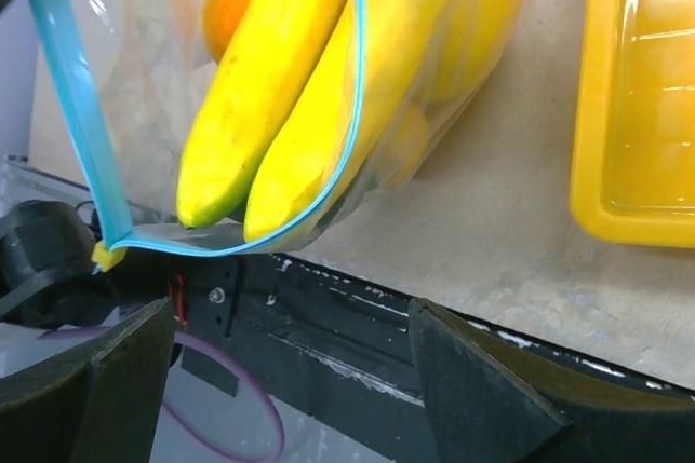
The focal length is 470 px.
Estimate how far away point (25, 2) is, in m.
0.540
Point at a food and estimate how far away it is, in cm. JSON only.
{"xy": [283, 31], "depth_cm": 16.7}
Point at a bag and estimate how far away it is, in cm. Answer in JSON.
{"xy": [264, 96], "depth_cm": 16.6}
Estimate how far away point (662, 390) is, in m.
0.240
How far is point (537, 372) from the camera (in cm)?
8.9
